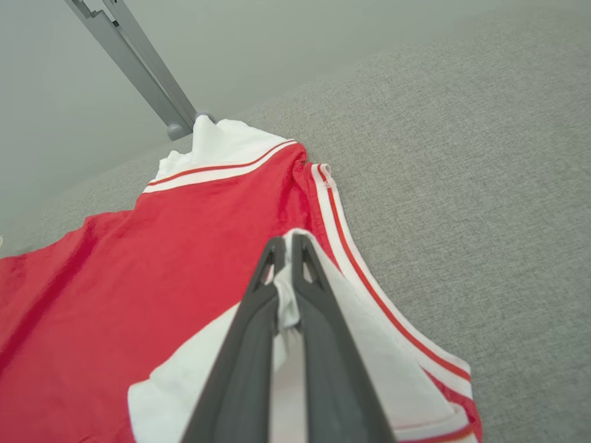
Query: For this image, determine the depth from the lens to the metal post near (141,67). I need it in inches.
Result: about 21.7 inches
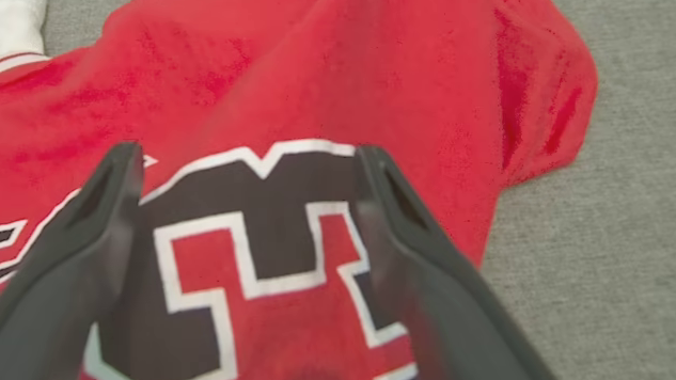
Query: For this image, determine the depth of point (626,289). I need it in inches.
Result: about 6.8 inches
